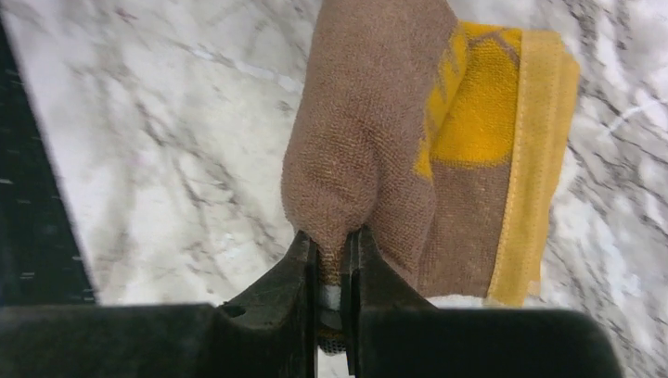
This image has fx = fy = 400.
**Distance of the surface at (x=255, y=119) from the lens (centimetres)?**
22.5

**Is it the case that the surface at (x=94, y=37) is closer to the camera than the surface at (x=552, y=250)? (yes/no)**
No.

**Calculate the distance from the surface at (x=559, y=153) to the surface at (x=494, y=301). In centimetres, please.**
7.4

